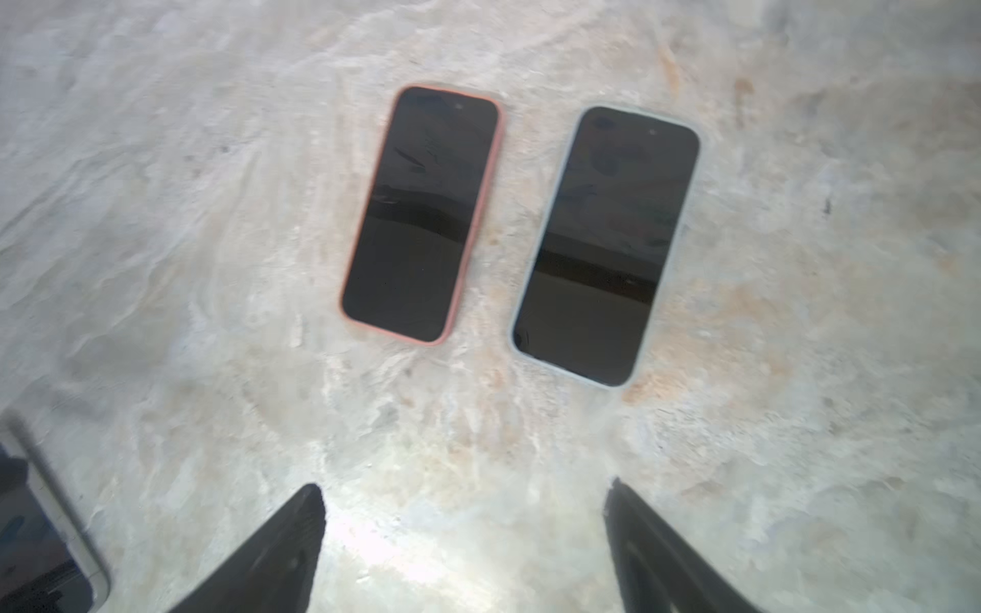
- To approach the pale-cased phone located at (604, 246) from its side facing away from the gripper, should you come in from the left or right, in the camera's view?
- Right.
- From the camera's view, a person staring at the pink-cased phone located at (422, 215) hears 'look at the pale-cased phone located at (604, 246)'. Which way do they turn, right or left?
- Right.
